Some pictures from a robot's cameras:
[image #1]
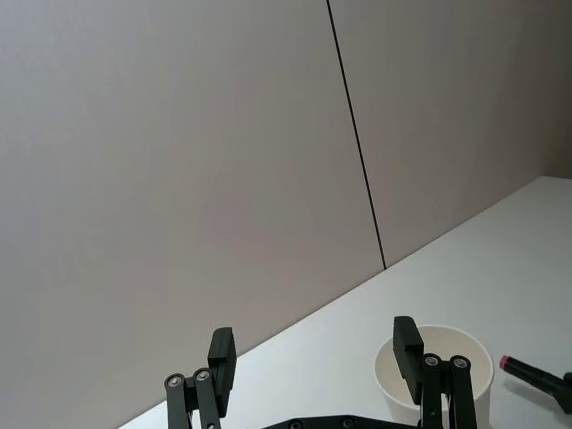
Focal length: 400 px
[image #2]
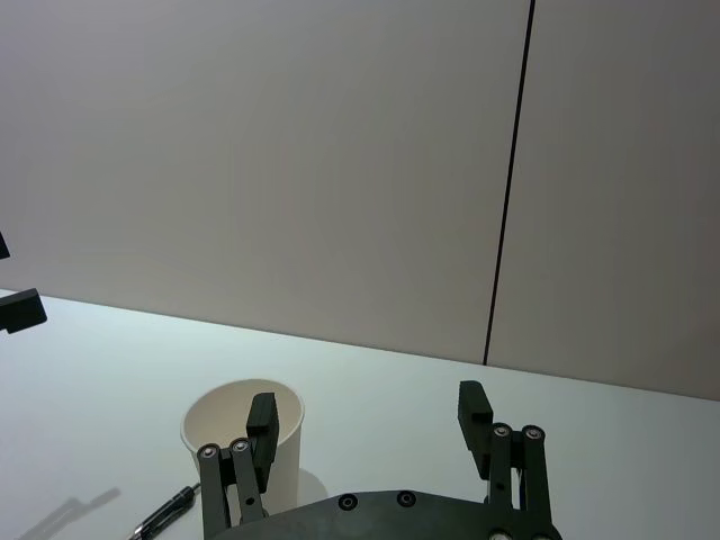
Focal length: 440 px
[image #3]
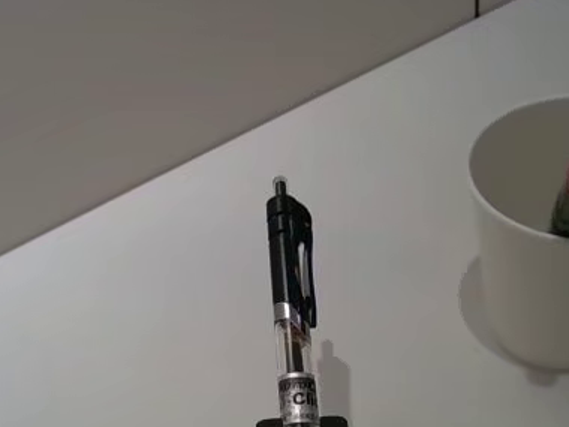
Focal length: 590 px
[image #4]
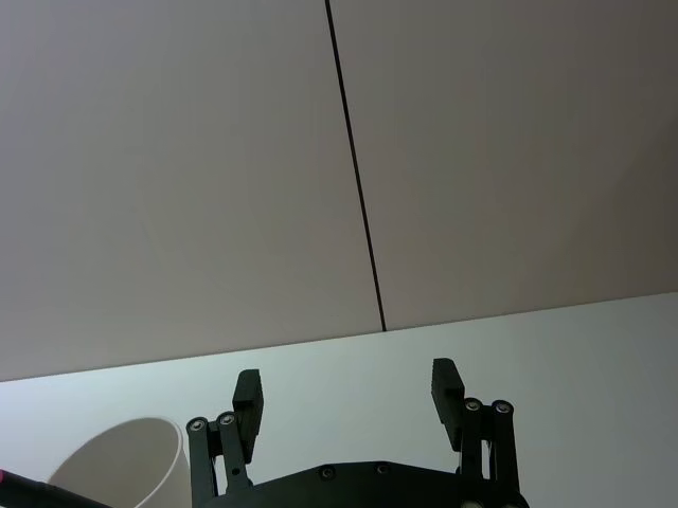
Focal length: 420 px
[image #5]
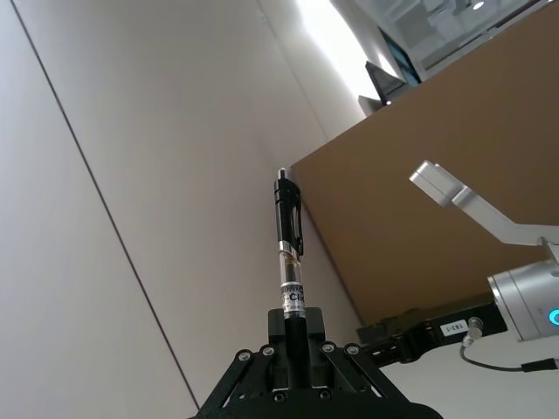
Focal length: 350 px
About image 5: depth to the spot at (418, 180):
0.312m.
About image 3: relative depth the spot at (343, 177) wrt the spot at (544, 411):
0.140m.
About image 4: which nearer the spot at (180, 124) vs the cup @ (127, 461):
The cup @ (127, 461).
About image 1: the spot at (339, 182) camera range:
0.561m.
